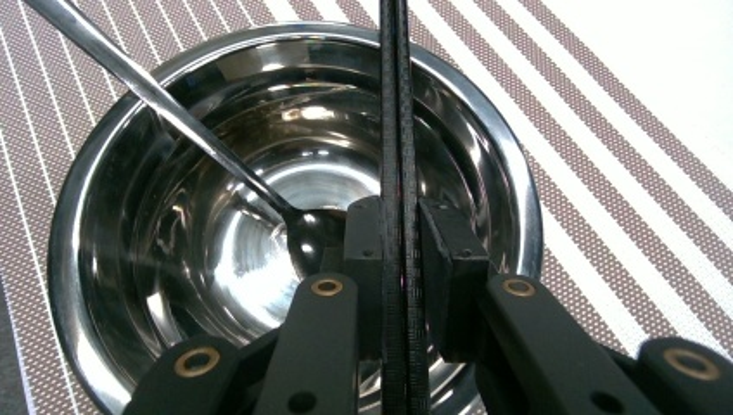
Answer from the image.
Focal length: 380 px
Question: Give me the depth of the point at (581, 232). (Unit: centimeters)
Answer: Estimated at 15.9 centimetres.

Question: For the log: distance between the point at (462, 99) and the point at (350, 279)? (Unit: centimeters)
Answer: Just about 7.7 centimetres.

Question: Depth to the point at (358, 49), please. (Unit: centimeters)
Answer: Roughly 12.8 centimetres from the viewpoint.

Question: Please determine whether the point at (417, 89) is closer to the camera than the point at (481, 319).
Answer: No

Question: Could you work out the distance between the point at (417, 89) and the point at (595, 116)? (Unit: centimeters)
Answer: roughly 11.2 centimetres

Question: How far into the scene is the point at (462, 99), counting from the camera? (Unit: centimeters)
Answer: That's 12.1 centimetres.

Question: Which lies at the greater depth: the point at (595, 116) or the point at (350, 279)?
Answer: the point at (595, 116)

